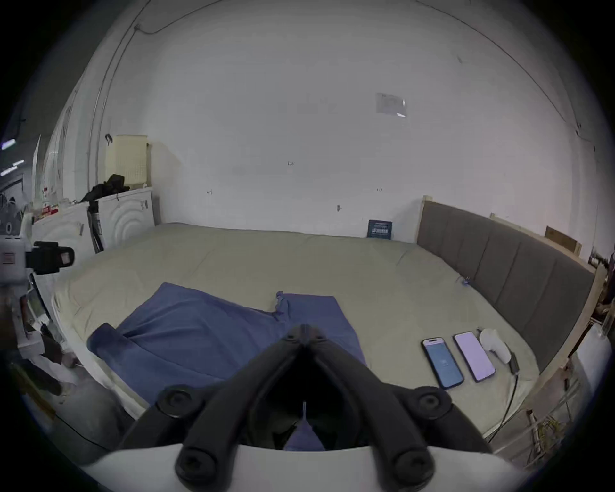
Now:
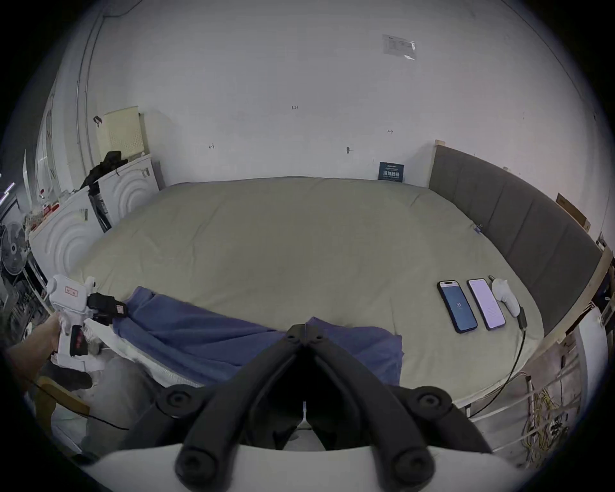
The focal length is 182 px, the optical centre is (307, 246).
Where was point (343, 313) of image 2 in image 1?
hidden
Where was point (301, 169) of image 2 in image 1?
[292, 225]
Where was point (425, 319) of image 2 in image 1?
[407, 379]
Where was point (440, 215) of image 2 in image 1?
[427, 270]
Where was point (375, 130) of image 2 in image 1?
[365, 188]
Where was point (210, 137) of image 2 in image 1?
[209, 183]
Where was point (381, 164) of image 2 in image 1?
[370, 222]
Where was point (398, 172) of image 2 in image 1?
[386, 229]
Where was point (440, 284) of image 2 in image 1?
[424, 343]
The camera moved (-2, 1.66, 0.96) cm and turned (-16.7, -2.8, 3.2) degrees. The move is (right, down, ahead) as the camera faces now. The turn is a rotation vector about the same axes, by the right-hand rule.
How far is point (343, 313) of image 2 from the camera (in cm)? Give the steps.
Match in image 1: hidden, so can't triangulate
Estimated depth ≈ 34.9 cm
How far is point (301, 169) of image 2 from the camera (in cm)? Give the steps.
Match in image 1: (292, 225)
Lens distortion: small
Without the rotation = (292, 225) rotated by (16.7, 2.8, -3.2) degrees = (297, 169)
Shift in x = 297 - 301 = -4 px, too small to triangulate
Estimated depth ≈ 116.3 cm
